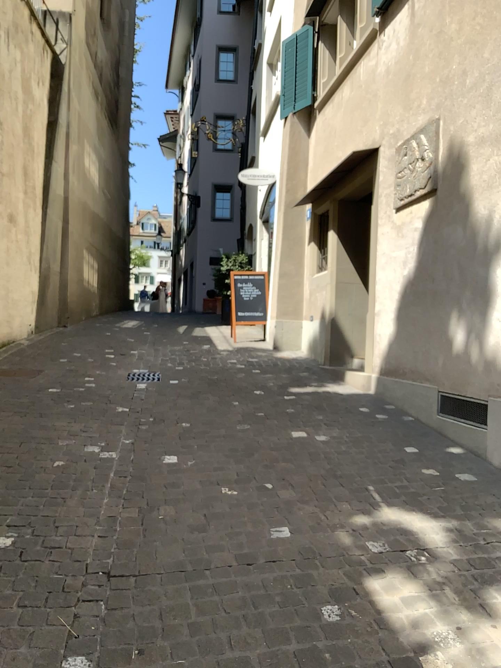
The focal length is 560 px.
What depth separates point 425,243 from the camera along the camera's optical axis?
4.69 m

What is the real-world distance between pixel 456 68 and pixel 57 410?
13.6 ft

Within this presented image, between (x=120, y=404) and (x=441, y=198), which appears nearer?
(x=441, y=198)

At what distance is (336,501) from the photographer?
3.06 meters

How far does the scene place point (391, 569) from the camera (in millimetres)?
2389

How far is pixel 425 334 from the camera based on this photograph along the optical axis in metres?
4.68

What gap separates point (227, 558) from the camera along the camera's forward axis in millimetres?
2436

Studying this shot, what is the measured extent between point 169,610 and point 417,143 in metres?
4.18

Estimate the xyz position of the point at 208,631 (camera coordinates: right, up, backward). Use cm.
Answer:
(-15, -104, -195)

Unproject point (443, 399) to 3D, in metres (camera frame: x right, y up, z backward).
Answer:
(1.50, -0.53, -4.38)

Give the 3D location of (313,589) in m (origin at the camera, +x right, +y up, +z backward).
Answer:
(0.24, -1.02, -2.21)

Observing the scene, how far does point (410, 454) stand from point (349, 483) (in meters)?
0.70

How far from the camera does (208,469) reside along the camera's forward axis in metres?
3.48

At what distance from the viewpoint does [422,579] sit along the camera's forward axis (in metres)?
2.31

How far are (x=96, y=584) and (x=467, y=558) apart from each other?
5.25 ft

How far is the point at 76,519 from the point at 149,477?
633mm

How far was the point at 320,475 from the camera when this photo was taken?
344cm

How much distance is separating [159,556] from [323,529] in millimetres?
805

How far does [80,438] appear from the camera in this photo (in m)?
3.92
